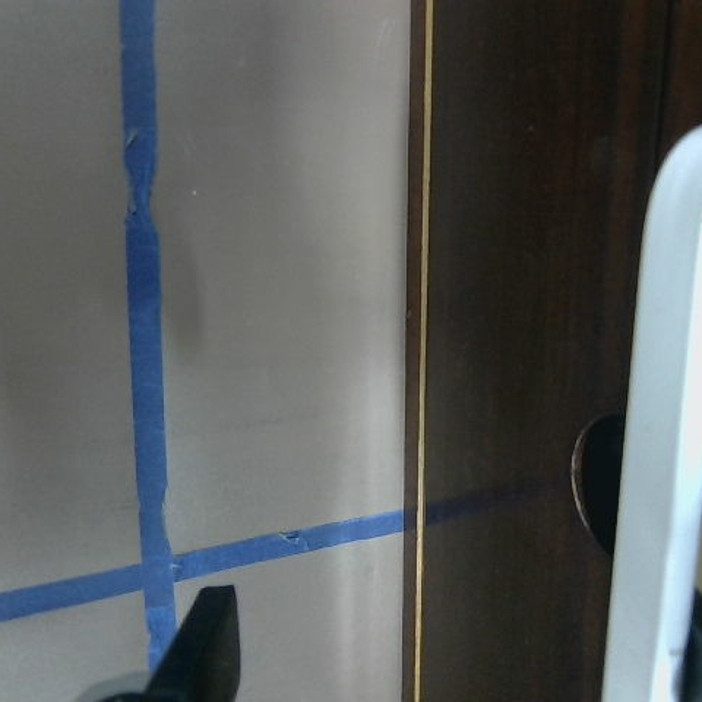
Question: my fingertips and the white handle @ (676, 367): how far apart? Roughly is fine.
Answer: 8 centimetres, roughly.

